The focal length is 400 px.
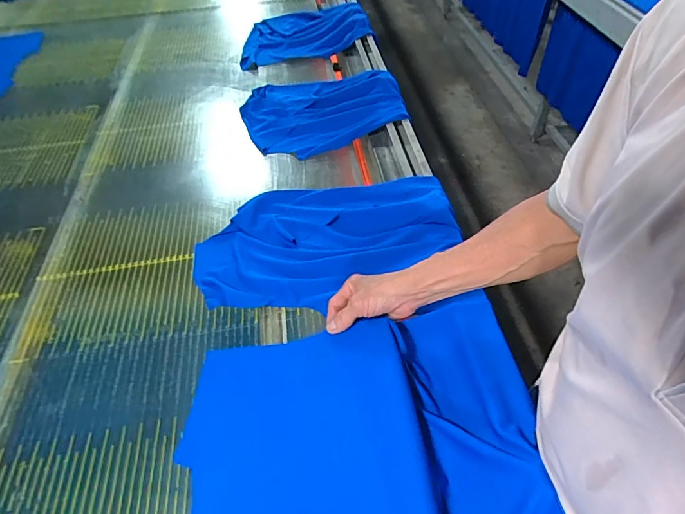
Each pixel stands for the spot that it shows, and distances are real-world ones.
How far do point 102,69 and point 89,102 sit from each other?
137 millimetres

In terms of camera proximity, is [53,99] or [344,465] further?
[53,99]

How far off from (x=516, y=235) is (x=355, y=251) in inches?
10.06

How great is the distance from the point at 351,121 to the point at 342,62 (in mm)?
324

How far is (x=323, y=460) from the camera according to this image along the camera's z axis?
0.468 metres

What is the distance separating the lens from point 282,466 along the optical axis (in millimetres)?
467

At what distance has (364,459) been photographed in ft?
1.522

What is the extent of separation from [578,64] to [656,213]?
1720 mm

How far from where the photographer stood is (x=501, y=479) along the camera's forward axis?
1.335 ft

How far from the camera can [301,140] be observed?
2.725 ft

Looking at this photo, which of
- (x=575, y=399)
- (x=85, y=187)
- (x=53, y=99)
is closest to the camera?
(x=575, y=399)

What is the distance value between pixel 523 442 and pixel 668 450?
0.753 ft

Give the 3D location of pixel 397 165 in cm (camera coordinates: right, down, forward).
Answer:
(10.9, -18.0, 78.0)

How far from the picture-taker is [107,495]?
0.459m

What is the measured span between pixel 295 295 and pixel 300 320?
0.041m

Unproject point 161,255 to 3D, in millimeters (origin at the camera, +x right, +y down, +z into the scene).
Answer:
(-293, -3, 669)

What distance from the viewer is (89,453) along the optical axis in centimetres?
48.7

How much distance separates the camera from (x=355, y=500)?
0.444 m

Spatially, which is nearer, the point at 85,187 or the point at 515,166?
the point at 85,187

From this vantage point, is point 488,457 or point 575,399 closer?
point 575,399

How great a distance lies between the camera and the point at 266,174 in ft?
2.563

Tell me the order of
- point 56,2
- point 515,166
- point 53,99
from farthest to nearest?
point 515,166 > point 56,2 > point 53,99

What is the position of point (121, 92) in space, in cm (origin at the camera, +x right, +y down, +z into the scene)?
(-53.2, -39.8, 99.3)
